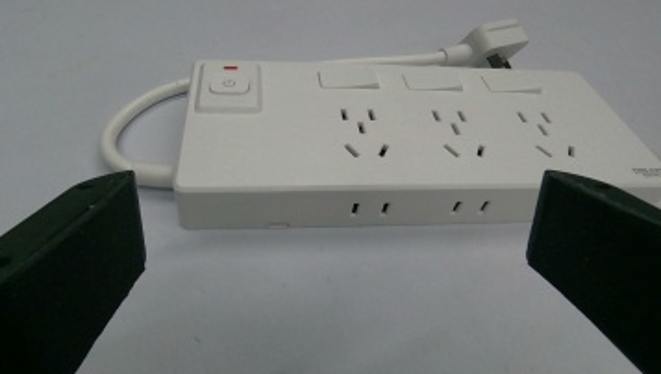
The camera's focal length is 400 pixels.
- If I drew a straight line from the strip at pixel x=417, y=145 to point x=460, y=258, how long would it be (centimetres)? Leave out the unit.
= 5.1
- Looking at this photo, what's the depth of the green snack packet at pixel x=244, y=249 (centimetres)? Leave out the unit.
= No green snack packet visible
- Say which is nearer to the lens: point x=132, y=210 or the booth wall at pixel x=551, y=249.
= Booth wall not found
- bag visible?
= No
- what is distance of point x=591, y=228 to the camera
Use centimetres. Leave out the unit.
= 8.0
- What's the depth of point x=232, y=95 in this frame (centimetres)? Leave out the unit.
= 18.1
